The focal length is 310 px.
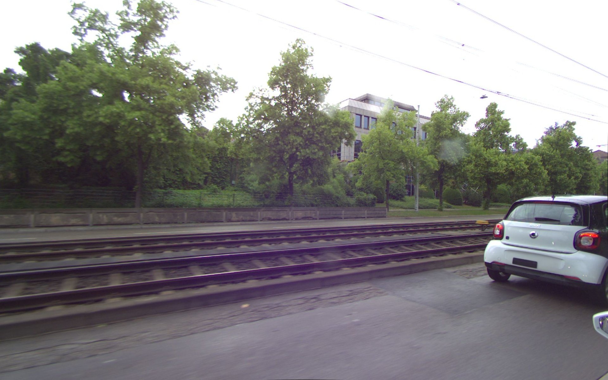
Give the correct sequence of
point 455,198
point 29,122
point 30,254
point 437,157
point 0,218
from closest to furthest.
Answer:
point 30,254, point 0,218, point 29,122, point 437,157, point 455,198

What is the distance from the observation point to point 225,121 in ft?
68.7

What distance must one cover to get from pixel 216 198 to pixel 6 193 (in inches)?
495

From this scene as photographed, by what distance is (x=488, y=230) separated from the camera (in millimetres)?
4625

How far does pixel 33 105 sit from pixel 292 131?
1359 cm

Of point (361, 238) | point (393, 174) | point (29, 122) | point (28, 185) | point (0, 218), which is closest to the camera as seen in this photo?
point (361, 238)

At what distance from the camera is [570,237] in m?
3.98

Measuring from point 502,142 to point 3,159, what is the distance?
139 ft

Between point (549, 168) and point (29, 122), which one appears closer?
point (29, 122)

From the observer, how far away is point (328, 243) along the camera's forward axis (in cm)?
799

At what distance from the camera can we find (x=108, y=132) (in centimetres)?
1592

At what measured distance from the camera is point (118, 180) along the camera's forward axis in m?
21.1

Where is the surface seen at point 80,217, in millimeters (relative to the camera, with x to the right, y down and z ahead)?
(-10609, 1147, 14632)

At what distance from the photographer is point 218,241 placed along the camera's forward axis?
8550 mm

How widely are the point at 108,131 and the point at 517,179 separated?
44222 millimetres

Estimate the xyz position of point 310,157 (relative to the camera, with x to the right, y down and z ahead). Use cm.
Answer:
(31, -236, 2186)

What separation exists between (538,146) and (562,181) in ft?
17.2

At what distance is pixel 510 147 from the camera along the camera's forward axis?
113 ft

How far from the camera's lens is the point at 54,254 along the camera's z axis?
6.75m

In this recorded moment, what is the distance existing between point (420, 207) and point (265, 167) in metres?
16.3

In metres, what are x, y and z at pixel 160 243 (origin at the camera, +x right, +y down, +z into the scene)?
(-4.18, 1.40, 8.93)

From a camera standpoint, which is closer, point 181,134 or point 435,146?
point 181,134

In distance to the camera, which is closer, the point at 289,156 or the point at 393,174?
the point at 289,156
